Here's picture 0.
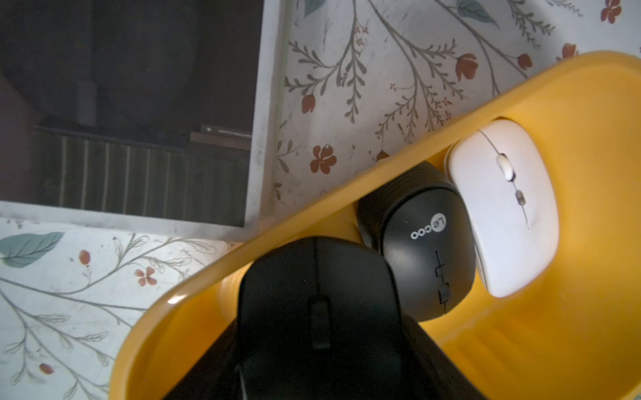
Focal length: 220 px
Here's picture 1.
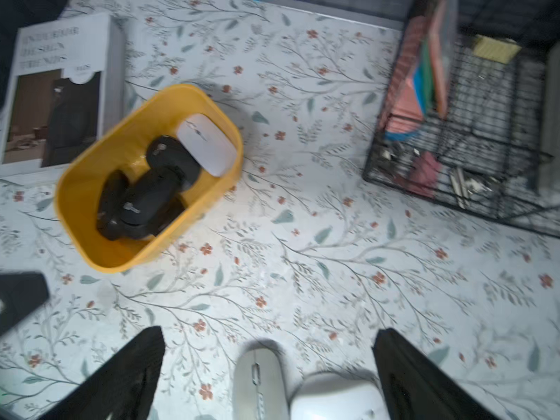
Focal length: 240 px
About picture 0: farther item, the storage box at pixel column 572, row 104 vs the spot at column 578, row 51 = the spot at column 578, row 51
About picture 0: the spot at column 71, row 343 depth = 13.6 cm
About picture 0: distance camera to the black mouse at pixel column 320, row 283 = 7.4 cm
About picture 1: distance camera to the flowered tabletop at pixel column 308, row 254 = 34.0 cm
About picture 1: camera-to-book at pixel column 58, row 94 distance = 36.6 cm
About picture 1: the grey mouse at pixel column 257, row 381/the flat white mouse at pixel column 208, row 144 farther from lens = the flat white mouse
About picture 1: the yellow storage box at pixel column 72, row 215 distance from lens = 31.2 cm
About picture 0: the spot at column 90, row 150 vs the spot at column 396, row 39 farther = the spot at column 396, row 39
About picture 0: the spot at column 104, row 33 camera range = 8.0 cm
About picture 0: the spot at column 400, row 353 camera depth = 7.1 cm
